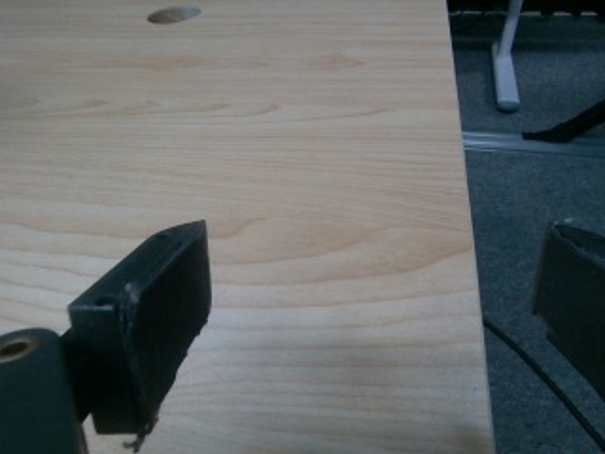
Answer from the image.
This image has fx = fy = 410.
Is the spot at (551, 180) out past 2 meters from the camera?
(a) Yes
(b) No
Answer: (b) No
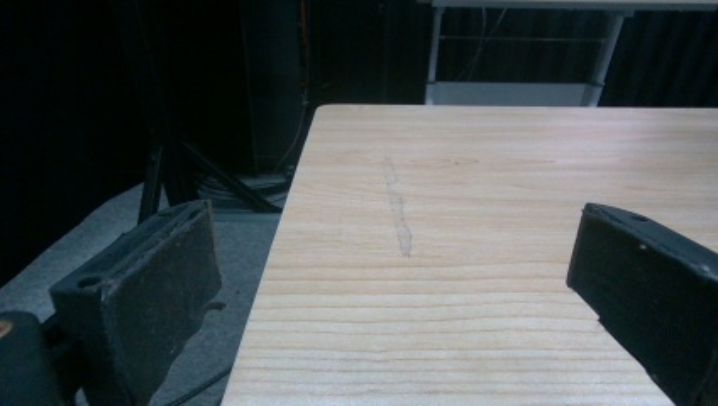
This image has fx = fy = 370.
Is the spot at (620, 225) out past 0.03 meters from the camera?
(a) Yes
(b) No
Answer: (a) Yes
